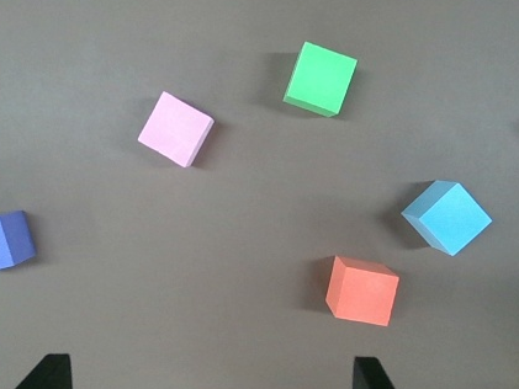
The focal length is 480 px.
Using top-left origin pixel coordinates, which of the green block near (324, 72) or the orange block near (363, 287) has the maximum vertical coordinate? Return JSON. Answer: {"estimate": "the orange block"}
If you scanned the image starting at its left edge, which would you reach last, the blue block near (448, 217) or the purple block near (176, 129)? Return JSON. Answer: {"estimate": "the blue block"}
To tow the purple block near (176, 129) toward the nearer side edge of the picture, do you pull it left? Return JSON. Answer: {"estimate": "yes"}
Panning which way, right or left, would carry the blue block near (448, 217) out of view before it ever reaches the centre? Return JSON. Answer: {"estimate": "left"}
